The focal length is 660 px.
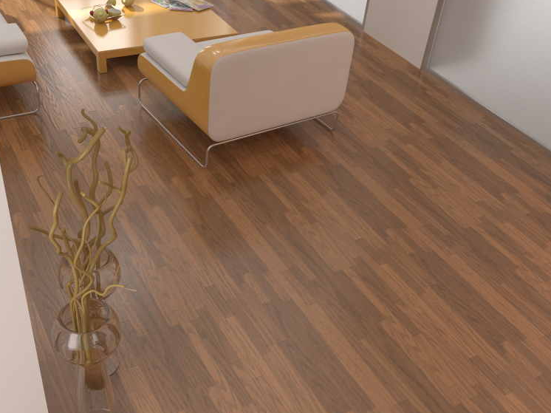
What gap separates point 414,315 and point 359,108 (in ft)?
5.90

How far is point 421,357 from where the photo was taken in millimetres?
2618

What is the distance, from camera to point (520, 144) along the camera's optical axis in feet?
13.4

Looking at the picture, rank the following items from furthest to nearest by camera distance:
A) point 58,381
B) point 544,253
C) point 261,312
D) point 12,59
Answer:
point 12,59 → point 544,253 → point 261,312 → point 58,381

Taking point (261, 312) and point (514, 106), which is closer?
point (261, 312)

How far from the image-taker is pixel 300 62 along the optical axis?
135 inches

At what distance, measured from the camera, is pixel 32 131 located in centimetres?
363

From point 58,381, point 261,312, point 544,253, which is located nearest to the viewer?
point 58,381

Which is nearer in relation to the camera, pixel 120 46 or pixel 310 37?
pixel 310 37

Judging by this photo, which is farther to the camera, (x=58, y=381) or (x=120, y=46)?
(x=120, y=46)

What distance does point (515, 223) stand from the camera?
3409mm

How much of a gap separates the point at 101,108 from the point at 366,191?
165 centimetres

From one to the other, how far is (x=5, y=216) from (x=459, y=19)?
11.9 ft

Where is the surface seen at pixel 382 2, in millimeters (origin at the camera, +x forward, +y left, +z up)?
(4990, -802, 1531)

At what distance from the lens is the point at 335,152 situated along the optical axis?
378 centimetres

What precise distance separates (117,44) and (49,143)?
1019mm

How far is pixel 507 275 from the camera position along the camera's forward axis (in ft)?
10.1

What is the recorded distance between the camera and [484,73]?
4.31 meters

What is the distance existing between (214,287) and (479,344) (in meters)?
1.13

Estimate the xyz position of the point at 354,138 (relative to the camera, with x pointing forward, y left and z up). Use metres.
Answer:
(3.93, -0.47, 0.40)

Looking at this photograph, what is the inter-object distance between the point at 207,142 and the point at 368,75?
149 cm

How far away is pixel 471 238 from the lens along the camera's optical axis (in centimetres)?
327

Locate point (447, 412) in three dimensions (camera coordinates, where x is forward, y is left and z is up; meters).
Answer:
(2.42, -0.64, -0.76)
